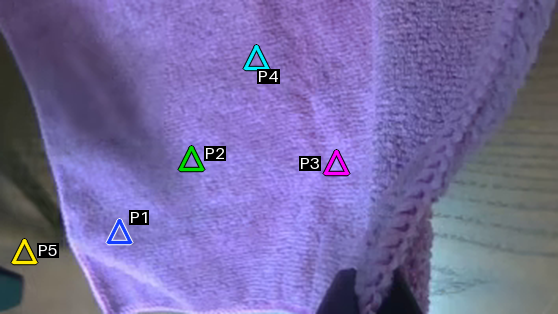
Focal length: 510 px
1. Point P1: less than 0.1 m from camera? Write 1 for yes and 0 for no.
0
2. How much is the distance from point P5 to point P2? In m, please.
0.130
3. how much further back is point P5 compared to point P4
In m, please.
0.093
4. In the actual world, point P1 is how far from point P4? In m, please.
0.116
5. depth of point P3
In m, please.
0.215
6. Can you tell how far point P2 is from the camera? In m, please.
0.244
